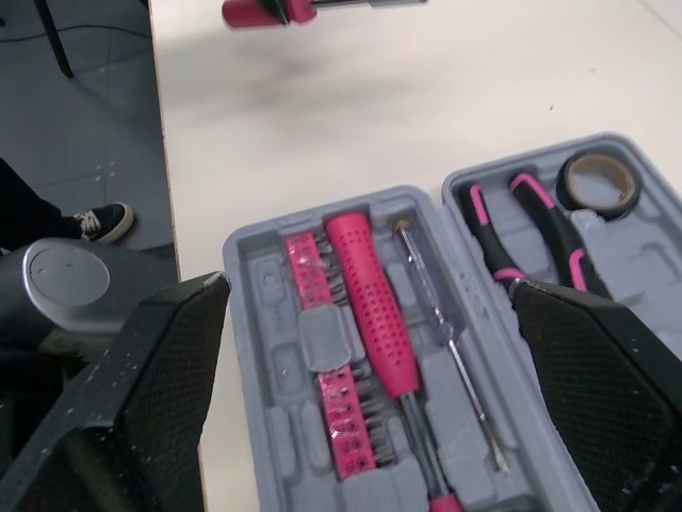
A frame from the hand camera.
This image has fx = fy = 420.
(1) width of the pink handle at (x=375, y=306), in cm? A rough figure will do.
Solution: 2 cm
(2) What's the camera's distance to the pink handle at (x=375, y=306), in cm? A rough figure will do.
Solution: 21 cm
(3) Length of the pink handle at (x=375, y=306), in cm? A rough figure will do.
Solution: 10 cm
